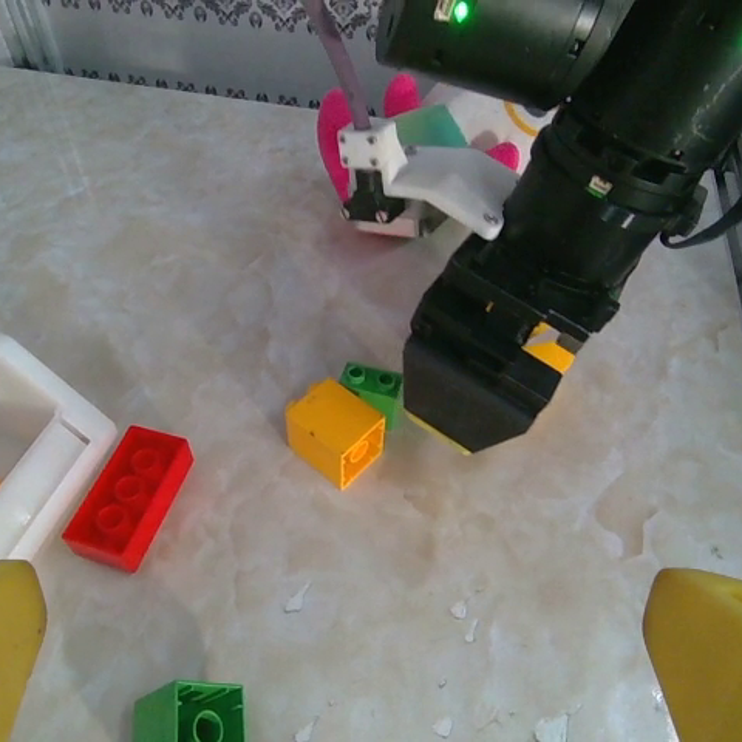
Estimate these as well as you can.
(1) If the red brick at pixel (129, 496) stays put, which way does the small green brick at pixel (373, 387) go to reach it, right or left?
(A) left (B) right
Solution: (A) left
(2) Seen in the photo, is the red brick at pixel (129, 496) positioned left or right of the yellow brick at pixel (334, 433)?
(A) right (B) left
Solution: (B) left
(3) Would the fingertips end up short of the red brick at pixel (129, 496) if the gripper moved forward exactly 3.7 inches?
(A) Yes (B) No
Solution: (A) Yes
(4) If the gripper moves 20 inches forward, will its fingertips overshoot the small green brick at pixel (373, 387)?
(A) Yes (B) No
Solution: (A) Yes
